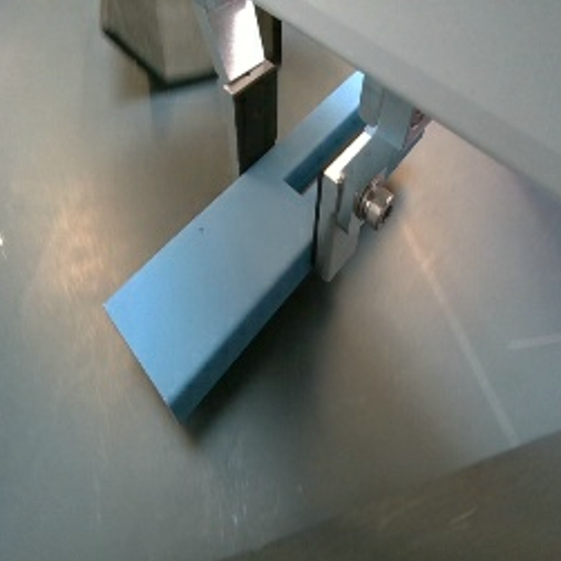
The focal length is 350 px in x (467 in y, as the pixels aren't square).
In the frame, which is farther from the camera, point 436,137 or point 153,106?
point 153,106

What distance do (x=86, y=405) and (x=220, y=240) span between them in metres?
0.07

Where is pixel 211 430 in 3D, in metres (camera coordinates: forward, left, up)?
(0.126, 0.025, -0.041)

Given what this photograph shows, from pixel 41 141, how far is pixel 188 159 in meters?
0.09

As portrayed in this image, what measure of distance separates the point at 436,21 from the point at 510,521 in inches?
3.59

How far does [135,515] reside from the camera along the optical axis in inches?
4.47

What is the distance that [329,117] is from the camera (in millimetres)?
171

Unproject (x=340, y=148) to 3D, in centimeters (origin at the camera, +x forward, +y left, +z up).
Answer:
(17.2, -3.0, 4.9)

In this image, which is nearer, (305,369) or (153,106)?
(305,369)

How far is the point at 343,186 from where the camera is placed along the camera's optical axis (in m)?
0.11

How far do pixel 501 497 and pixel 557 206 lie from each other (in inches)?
4.98

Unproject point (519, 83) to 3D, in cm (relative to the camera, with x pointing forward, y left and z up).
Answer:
(5.7, -3.9, 2.4)

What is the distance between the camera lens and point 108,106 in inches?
8.67

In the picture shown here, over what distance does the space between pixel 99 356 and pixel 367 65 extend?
5.01 inches

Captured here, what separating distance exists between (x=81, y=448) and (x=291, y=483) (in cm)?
7.6

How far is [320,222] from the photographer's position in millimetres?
124

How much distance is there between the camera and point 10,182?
0.19 metres

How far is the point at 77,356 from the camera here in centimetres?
14.1

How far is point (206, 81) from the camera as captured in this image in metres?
0.23

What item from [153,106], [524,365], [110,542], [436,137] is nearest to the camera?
[110,542]

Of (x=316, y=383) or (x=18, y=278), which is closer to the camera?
(x=316, y=383)

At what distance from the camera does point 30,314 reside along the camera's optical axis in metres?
0.15

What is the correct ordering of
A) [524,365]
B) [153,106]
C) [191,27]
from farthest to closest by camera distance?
1. [191,27]
2. [153,106]
3. [524,365]
